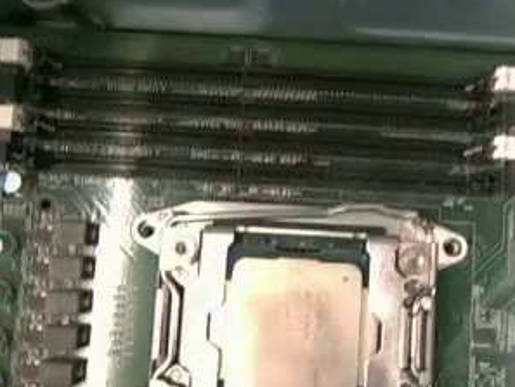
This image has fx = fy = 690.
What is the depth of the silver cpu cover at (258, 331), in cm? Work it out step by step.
Physical size: about 8.2 cm
Edges: (154, 328), (432, 338)
Apparent size = sqrt((432 - 154)^2 + (338 - 328)^2) = 278 px
Distance = focal length * physical size / apparent size = 690 * 8.2 / 278 = 20.4 cm
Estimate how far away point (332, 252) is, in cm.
20.9
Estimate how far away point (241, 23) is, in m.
0.215
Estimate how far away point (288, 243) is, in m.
0.211
